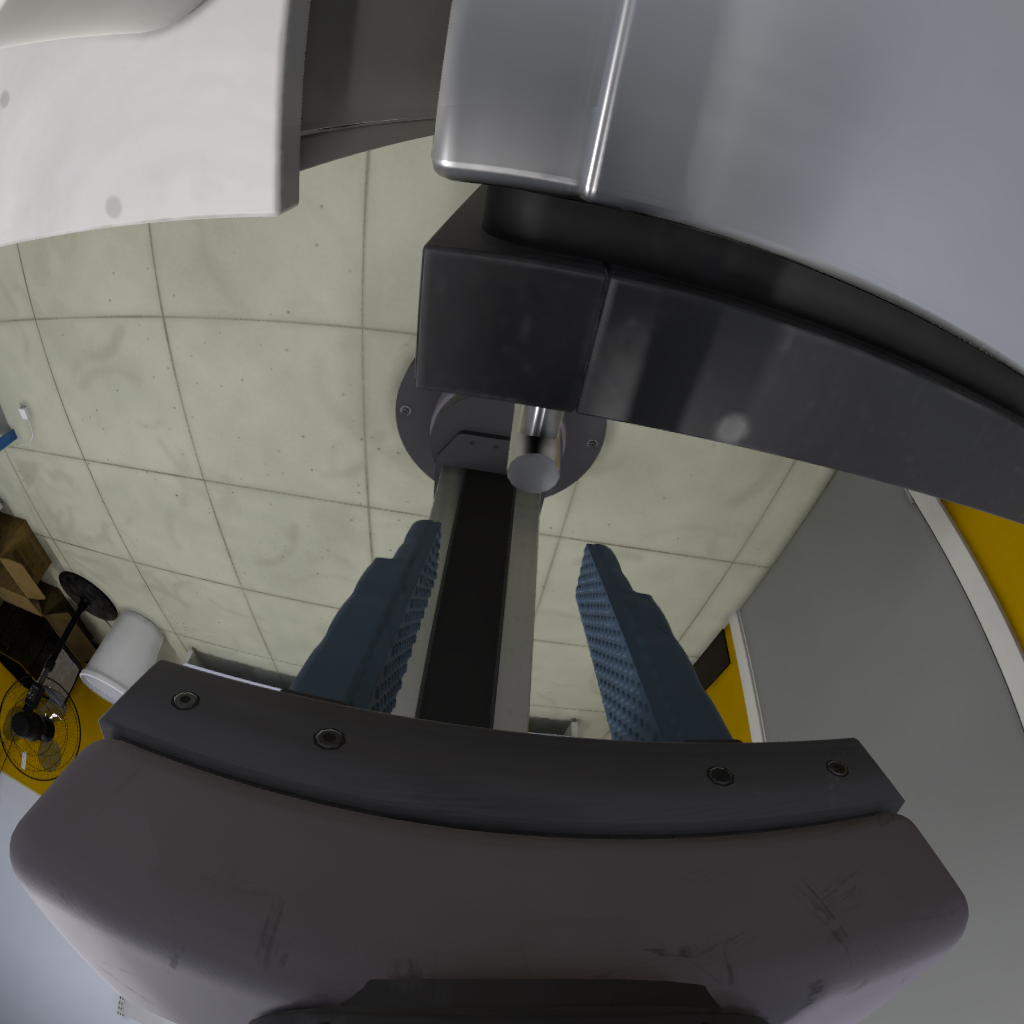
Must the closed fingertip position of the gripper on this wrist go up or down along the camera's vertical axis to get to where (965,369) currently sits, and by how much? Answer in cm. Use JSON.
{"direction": "up", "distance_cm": 7.2}

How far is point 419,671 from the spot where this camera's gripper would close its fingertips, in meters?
0.60

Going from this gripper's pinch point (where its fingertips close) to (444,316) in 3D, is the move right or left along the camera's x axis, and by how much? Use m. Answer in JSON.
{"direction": "left", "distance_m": 0.018}

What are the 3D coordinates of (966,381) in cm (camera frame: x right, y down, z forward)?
(17.2, -4.9, 13.9)

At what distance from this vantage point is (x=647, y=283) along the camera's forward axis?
0.13m

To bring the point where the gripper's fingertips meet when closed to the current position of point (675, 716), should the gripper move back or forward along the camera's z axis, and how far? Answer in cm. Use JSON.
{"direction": "back", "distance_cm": 10.8}

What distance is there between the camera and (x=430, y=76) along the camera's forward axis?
328mm

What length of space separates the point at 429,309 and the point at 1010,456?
0.764 feet

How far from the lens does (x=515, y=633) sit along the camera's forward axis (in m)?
0.83

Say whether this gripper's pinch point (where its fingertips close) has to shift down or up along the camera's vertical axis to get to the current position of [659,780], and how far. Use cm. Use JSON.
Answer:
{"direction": "down", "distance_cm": 2.0}

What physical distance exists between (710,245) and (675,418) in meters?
0.05

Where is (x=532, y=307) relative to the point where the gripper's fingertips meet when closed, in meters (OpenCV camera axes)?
(0.006, -0.075, -0.074)

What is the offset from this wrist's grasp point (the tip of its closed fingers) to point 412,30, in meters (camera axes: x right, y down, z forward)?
(-0.069, -0.357, 0.041)

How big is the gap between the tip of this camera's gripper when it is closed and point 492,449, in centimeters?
87.1

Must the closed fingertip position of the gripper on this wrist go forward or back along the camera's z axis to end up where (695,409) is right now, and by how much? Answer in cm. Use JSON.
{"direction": "back", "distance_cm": 5.6}

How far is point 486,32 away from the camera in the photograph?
80 millimetres

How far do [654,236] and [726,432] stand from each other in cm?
6.6

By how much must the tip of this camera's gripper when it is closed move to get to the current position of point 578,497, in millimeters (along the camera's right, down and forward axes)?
(174, -57, 1139)

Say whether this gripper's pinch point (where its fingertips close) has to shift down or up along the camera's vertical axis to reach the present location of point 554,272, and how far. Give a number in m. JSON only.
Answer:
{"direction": "up", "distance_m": 0.082}

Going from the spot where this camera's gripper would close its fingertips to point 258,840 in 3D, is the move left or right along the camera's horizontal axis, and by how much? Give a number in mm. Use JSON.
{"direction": "left", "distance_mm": 28}
